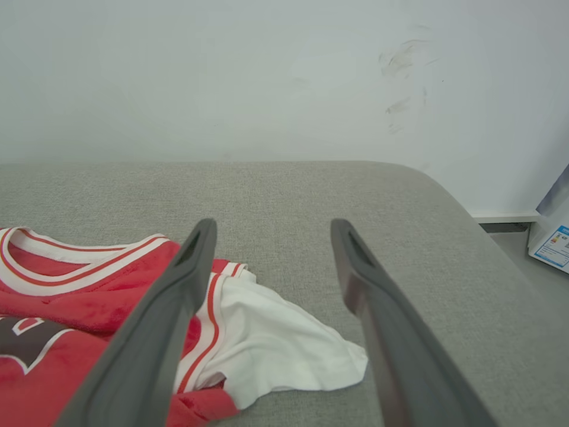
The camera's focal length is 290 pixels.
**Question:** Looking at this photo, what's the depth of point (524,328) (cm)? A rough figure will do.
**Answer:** 25

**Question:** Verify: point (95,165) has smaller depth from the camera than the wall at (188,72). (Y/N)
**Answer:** Y.

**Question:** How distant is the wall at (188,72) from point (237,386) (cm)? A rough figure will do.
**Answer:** 50

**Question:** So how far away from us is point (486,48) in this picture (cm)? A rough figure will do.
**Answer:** 54

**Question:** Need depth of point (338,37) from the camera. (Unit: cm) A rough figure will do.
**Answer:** 50

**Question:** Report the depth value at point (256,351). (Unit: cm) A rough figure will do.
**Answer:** 20

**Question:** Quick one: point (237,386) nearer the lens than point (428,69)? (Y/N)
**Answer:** Y.

